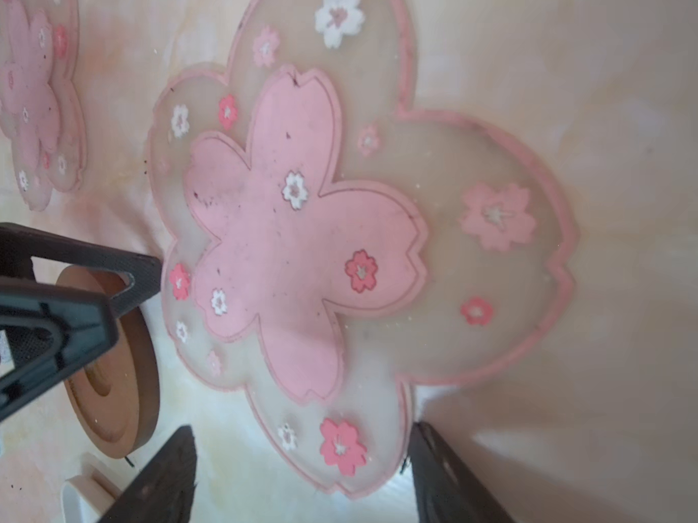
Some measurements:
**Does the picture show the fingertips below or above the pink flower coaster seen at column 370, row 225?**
Below.

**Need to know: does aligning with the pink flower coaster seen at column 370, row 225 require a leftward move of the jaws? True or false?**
False.

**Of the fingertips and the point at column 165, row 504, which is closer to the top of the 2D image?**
The fingertips.

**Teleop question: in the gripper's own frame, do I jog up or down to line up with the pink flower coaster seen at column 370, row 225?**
up

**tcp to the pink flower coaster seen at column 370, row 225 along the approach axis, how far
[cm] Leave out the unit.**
2.8

